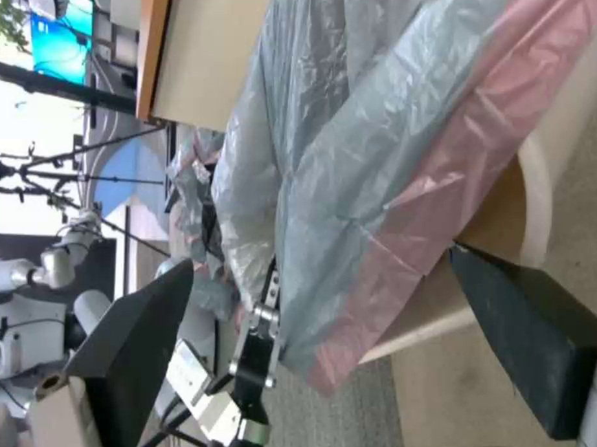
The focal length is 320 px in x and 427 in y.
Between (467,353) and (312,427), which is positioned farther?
(312,427)

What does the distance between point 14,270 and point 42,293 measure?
0.144 m

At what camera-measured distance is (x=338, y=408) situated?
698 mm

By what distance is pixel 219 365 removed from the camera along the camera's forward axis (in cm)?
136.6

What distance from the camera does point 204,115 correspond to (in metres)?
0.463

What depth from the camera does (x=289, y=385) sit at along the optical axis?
34.55 inches

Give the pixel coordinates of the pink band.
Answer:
(406, 233)

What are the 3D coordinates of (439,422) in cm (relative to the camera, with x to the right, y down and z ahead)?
(22.4, 23.7, 49.4)

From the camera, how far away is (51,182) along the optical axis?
207.6 centimetres

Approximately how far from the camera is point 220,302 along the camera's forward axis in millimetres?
1218

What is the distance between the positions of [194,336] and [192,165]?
54.0cm

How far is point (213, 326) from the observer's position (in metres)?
1.378

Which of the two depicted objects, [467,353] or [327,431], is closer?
[467,353]

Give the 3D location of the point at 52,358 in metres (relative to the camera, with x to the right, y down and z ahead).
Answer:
(-1.005, 0.413, 1.259)

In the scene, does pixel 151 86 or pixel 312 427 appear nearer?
pixel 151 86

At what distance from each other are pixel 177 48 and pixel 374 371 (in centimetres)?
53.5

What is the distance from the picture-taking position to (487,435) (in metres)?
0.434

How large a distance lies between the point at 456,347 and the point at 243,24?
45.6 cm
